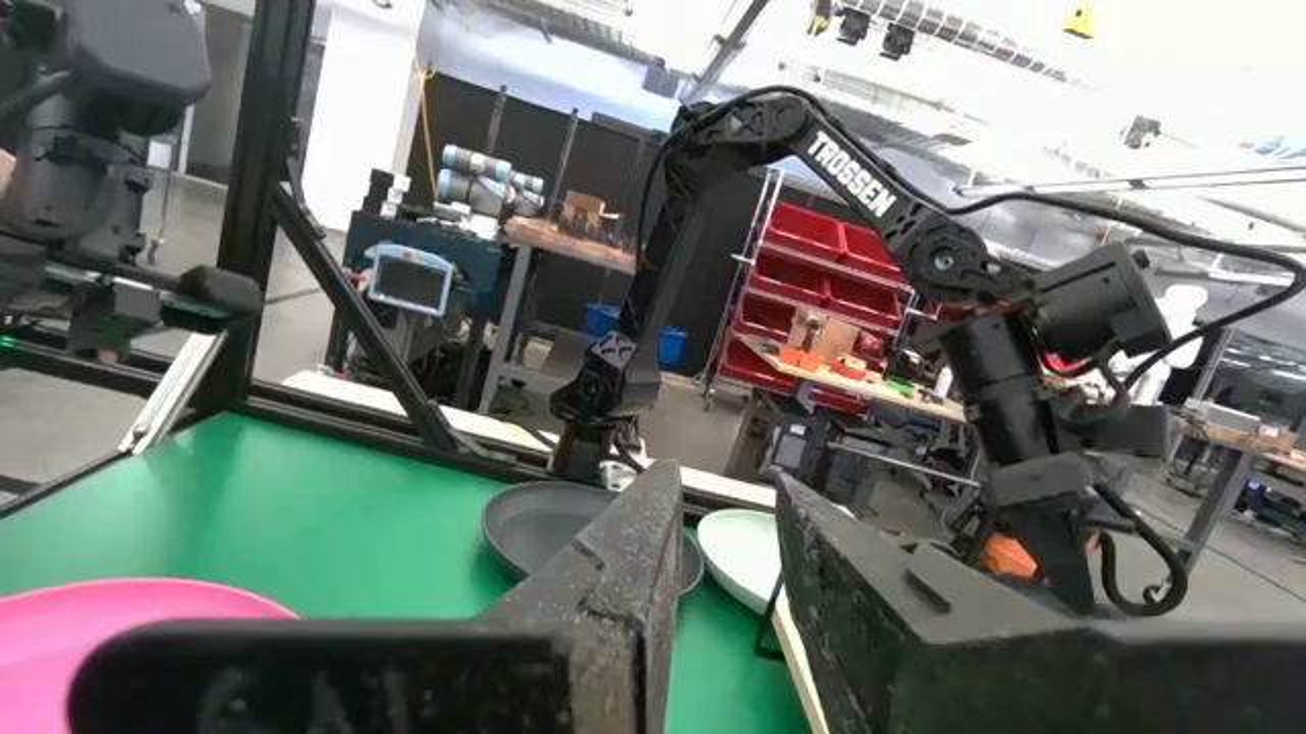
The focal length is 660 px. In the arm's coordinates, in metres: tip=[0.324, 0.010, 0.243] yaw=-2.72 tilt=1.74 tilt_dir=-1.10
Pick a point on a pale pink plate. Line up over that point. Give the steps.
Pale pink plate: at (62, 618)
Going straight down, the gripper lands: below the picture
Offset right in the picture ~ -0.253 m
Offset up in the picture ~ 0.186 m
Picture right, in the arm's axes = (cos(yaw), sin(yaw)) = (cos(-2.72), sin(-2.72)) = (-0.912, -0.409)
Picture up, in the arm's axes = (-sin(yaw), cos(yaw)) = (0.409, -0.912)
Move = offset right * picture right + offset up * picture up = -0.253 * (-0.912, -0.409) + 0.186 * (0.409, -0.912) = (0.307, -0.066) m
Goal = tip + move = (0.324, 0.010) + (0.307, -0.066) = (0.631, -0.056) m
Length of the move = sqrt(0.307**2 + (-0.066)**2) = 0.314 m
Lined up before the move (within 0.02 m)? 0.314 >= 0.02, so no
